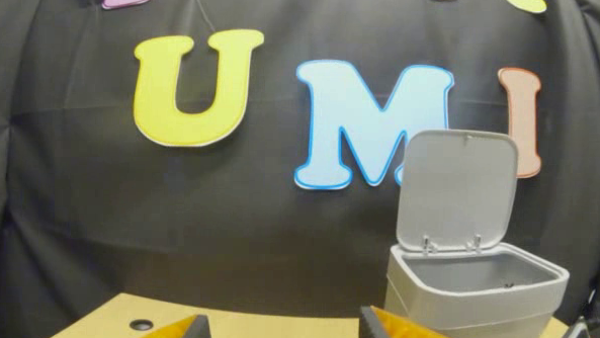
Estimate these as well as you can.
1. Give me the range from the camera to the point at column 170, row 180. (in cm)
roughly 75.2 cm
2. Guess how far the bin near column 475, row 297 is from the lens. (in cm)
roughly 26.7 cm
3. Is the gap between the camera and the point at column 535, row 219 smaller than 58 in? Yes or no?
yes
